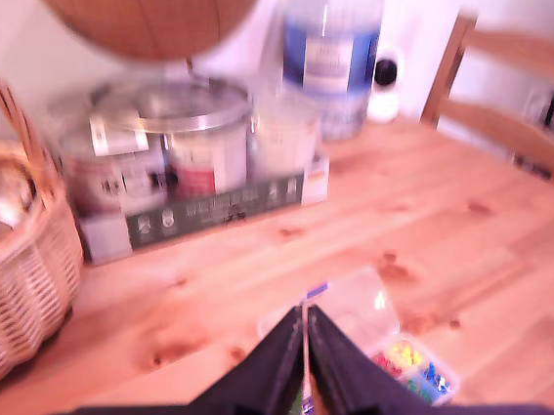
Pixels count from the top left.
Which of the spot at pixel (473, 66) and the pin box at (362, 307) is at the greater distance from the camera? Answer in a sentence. Of the spot at pixel (473, 66) and the pin box at (362, 307), the camera is farther from the spot at pixel (473, 66).
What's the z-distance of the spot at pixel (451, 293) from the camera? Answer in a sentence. The estimated depth of the spot at pixel (451, 293) from the camera is 44.7 centimeters.
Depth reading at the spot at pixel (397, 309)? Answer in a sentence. The depth at the spot at pixel (397, 309) is 42.7 centimeters.
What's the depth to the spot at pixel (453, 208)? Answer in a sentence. The distance between the lens and the spot at pixel (453, 208) is 58.1 centimeters.
